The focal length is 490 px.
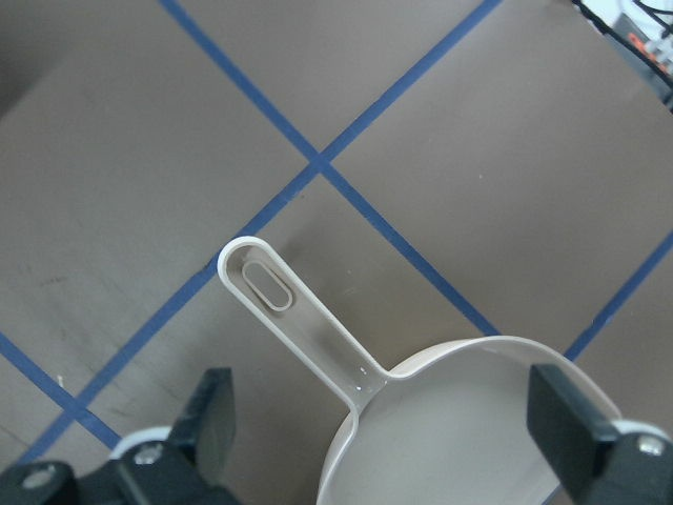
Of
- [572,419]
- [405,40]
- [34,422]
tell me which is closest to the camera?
[572,419]

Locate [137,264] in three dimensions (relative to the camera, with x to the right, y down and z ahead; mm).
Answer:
(-144, 9, 340)

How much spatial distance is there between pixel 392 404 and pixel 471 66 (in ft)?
0.852

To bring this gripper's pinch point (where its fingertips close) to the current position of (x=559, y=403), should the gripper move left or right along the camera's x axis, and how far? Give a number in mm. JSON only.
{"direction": "right", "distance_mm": 42}

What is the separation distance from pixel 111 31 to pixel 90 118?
2.53 inches

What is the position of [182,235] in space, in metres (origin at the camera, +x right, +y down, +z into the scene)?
(-0.114, -0.011, 0.345)

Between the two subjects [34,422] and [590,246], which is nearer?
[34,422]

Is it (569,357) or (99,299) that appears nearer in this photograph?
(99,299)

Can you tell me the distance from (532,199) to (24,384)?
383 mm

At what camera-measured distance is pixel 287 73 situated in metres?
0.359

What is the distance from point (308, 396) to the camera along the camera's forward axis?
349 mm

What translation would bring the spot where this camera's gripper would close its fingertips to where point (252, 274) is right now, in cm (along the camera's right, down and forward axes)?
(-7.7, -2.2, 19.0)

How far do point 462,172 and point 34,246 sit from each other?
1.006 ft

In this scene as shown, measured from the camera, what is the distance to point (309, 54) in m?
0.361

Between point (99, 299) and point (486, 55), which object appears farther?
point (486, 55)

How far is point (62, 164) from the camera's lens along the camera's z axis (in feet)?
1.107

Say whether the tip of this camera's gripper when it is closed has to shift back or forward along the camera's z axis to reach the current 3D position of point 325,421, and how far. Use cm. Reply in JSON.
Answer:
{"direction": "forward", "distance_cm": 19.0}

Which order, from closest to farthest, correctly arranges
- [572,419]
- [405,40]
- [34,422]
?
[572,419] < [34,422] < [405,40]

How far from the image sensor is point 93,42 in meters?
0.343

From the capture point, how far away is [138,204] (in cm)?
34.2

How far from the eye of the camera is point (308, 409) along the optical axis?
1.143 feet

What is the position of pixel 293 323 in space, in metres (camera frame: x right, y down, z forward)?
(-0.036, 0.052, 0.350)

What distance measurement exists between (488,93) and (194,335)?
0.282m

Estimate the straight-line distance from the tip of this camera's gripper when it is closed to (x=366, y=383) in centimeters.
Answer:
20.3

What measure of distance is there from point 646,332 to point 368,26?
317 mm

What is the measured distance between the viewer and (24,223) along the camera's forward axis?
13.10 inches

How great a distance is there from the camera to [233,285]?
346mm
